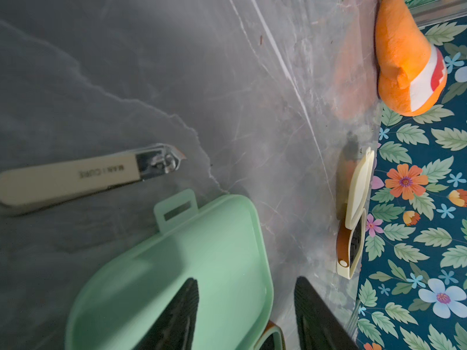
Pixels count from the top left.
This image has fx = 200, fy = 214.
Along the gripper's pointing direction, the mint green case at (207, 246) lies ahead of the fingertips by 2.7 cm.
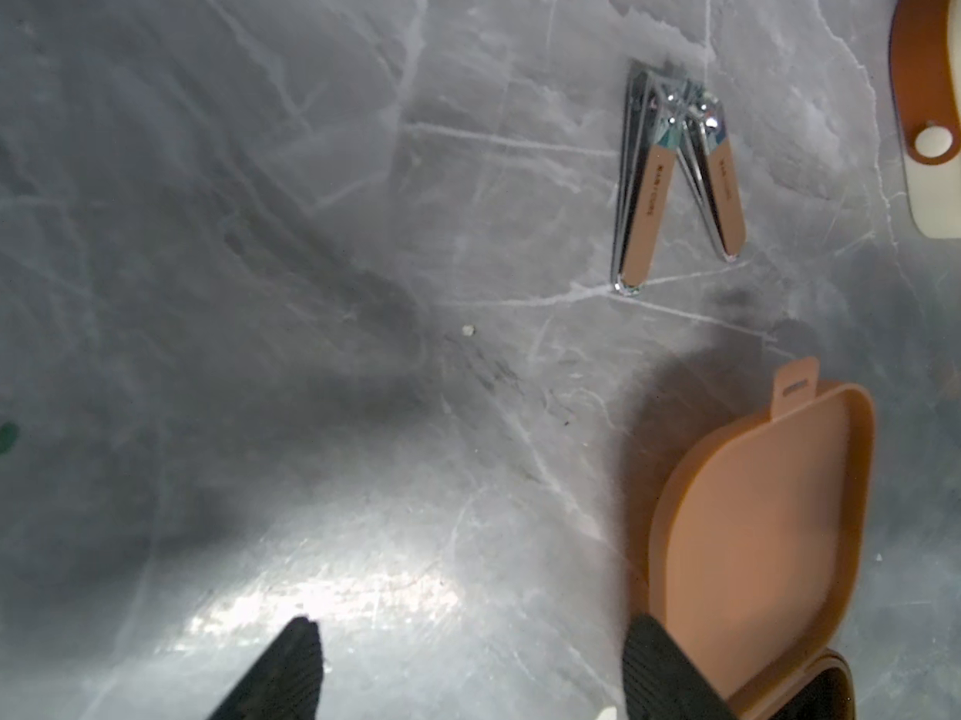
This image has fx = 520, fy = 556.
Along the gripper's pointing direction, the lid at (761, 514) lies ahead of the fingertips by 7.8 cm.
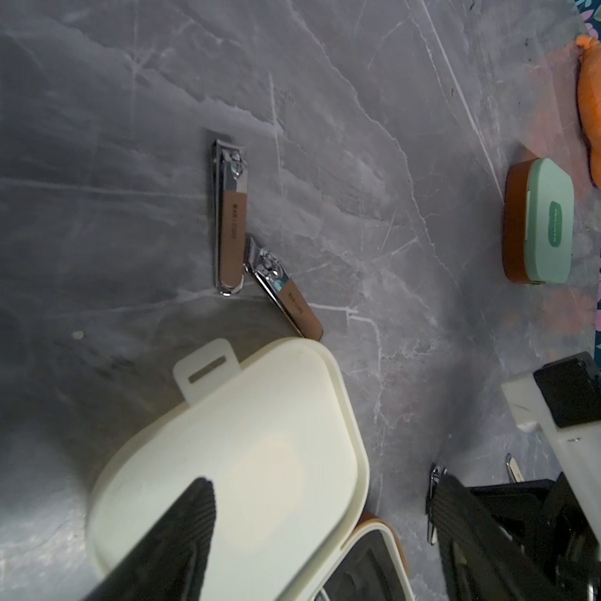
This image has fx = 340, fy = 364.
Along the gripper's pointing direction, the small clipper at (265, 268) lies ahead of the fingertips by 7.3 cm.
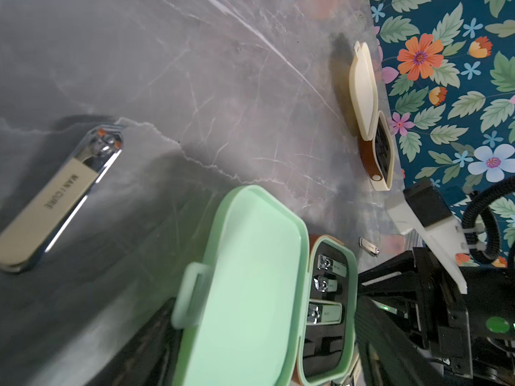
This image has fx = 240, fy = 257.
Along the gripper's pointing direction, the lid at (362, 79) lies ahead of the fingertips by 27.3 cm.
